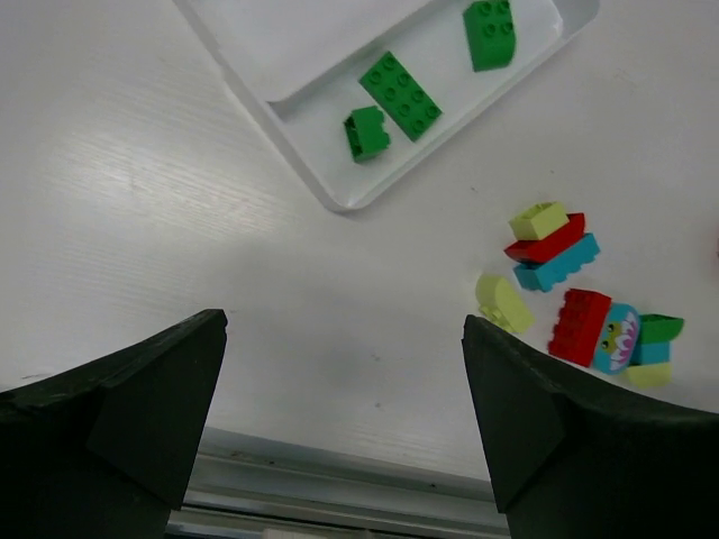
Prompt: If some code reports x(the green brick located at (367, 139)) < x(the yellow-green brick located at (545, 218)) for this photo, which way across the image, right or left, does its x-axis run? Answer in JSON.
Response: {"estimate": "right"}

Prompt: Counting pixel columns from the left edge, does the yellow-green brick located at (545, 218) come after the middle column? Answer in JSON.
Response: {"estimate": "yes"}

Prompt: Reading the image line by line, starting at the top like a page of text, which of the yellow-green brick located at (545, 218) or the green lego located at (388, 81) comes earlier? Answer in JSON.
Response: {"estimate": "the green lego"}

